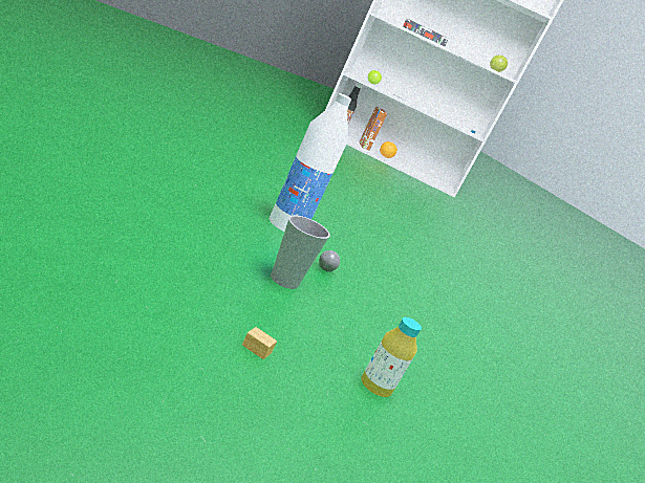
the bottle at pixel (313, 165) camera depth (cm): 119.2
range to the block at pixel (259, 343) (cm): 78.9
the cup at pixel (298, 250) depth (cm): 97.8
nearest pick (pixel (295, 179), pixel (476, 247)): pixel (295, 179)
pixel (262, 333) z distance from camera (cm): 80.6
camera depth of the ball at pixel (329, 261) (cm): 112.8
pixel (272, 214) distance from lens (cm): 126.5
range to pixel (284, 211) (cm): 123.5
